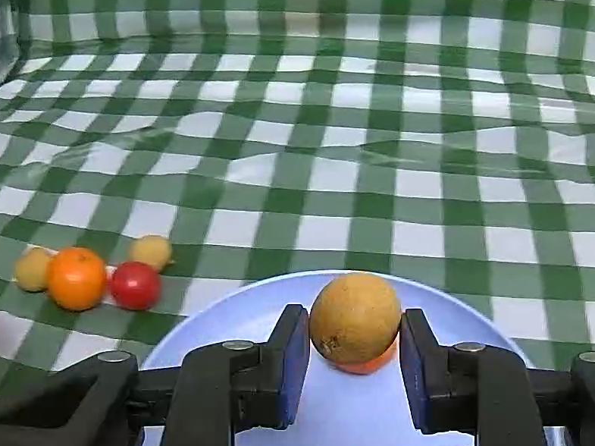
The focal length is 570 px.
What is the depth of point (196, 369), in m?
0.088
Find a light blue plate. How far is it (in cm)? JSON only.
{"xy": [353, 427], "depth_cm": 25.4}
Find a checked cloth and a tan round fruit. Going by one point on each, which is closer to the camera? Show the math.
Checked cloth: pixel (559, 13), depth: about 52.0 cm
Tan round fruit: pixel (353, 317), depth: about 13.3 cm
Compare the depths: 13.3 < 52.0
Closer: tan round fruit
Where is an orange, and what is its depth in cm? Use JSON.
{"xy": [76, 280], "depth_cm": 29.6}
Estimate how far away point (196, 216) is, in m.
0.374
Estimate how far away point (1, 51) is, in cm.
50.8
